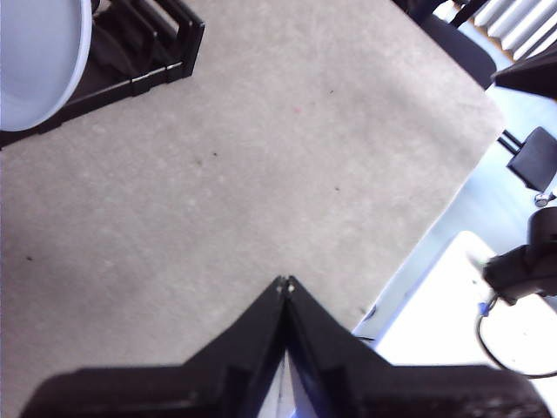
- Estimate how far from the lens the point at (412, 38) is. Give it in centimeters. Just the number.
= 81.2
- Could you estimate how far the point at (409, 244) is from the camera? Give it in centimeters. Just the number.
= 52.3
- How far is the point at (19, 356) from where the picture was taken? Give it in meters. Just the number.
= 0.299
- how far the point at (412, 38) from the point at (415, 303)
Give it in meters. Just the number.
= 0.578
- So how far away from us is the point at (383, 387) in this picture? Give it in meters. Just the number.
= 0.053
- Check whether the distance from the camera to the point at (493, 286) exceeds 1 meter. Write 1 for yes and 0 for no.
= 0
